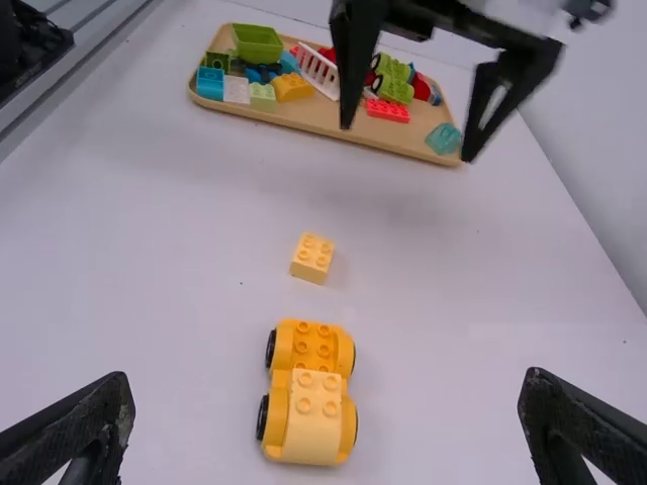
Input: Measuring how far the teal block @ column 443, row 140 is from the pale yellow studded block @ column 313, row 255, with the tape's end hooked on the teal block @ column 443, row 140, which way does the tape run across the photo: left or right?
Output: left
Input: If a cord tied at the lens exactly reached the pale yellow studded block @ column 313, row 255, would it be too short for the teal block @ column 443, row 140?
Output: yes
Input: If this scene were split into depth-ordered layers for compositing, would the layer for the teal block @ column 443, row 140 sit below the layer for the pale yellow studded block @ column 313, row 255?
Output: yes
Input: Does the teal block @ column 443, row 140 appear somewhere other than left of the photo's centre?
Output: yes
